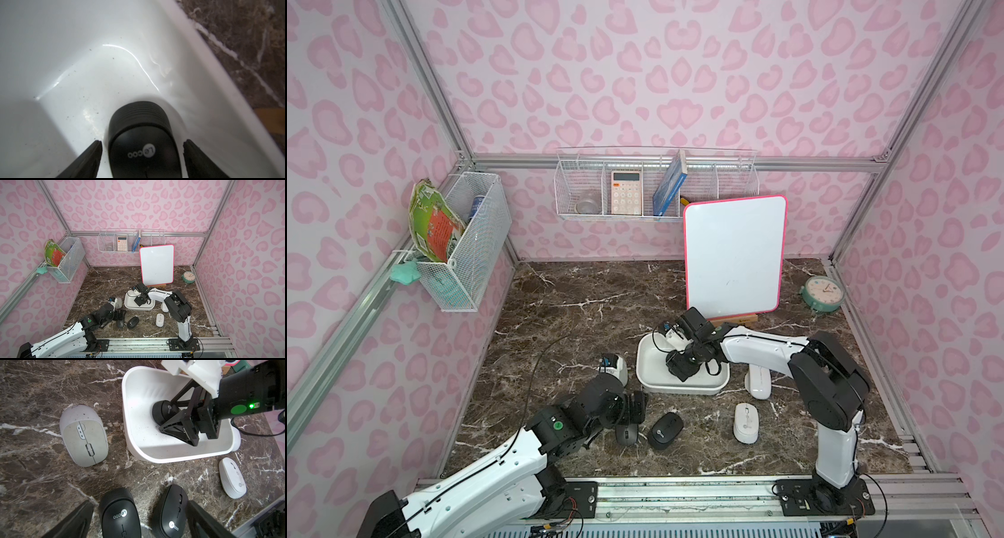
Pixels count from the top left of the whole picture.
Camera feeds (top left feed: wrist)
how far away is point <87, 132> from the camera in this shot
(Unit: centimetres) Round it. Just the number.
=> 11
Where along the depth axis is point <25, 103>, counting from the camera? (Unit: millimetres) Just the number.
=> 108
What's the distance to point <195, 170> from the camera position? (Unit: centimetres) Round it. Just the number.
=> 8
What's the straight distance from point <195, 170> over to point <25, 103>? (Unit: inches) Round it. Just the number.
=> 7
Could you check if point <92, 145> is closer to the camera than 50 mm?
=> no
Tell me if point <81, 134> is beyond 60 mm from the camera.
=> yes
